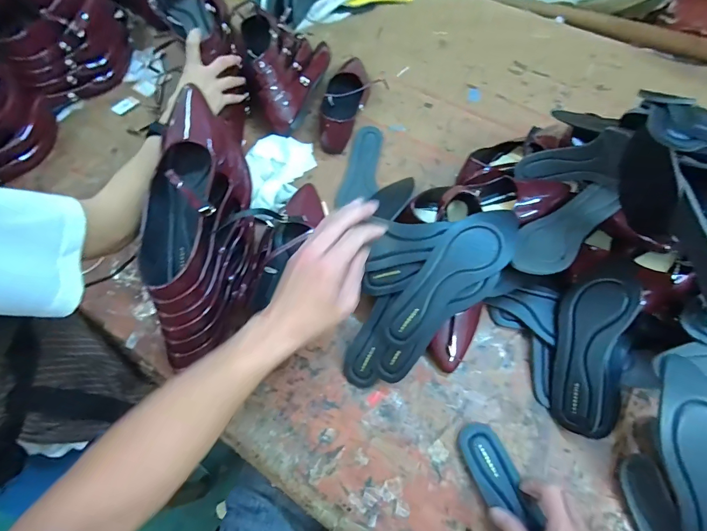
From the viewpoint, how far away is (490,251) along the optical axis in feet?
1.521

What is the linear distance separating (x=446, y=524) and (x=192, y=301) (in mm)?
410

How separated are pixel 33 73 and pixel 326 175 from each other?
1.963 feet

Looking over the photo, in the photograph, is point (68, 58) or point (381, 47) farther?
point (381, 47)

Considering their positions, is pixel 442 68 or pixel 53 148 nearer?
pixel 53 148

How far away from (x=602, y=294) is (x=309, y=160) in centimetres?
52.3

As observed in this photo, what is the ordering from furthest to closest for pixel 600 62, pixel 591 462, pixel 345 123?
pixel 600 62
pixel 345 123
pixel 591 462

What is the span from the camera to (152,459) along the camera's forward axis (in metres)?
0.290

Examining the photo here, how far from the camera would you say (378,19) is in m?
0.910

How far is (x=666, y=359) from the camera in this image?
0.398m

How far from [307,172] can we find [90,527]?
558 millimetres

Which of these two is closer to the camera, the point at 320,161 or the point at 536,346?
the point at 536,346

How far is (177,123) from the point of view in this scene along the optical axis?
0.426 metres

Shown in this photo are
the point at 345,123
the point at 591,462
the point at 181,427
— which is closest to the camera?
the point at 181,427

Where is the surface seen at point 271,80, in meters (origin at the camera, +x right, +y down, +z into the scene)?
(-0.153, -0.344, 0.644)

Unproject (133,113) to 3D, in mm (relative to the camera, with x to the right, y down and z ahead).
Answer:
(-470, -326, 740)

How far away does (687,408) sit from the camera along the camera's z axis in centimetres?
38.2

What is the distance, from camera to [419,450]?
457 millimetres

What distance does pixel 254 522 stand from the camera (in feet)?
1.628

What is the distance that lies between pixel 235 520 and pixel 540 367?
497 millimetres

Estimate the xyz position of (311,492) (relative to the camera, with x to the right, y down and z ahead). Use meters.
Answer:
(-0.053, 0.288, 0.440)

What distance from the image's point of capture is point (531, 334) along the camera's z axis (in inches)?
20.18

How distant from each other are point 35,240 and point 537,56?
1.022 meters
